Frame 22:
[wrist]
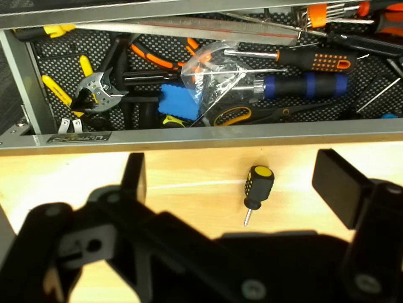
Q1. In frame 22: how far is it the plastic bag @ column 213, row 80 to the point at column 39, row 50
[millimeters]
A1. 283 mm

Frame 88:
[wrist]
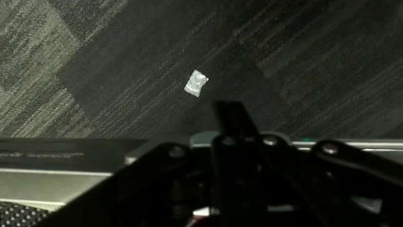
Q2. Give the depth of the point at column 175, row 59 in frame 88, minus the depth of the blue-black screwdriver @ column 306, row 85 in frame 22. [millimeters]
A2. 618 mm

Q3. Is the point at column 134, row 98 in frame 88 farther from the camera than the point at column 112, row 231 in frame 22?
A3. Yep

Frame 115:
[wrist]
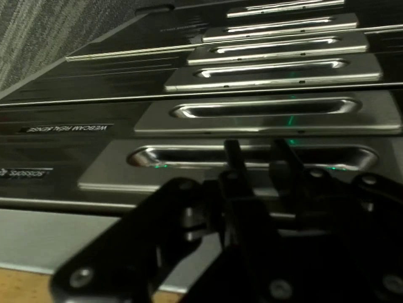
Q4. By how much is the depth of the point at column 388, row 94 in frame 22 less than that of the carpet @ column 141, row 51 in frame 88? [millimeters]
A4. 603 mm

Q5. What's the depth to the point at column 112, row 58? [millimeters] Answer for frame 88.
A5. 1163 mm

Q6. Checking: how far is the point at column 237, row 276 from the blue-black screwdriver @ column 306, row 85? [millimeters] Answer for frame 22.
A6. 480 mm

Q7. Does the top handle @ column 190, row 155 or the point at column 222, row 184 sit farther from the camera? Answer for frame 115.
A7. The top handle @ column 190, row 155

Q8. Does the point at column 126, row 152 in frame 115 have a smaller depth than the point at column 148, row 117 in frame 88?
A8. Yep

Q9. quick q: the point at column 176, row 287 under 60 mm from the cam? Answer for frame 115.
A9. Nope

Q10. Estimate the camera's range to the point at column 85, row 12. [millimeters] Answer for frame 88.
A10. 1167 mm

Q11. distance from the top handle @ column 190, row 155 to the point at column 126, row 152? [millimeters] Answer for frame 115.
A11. 47 mm

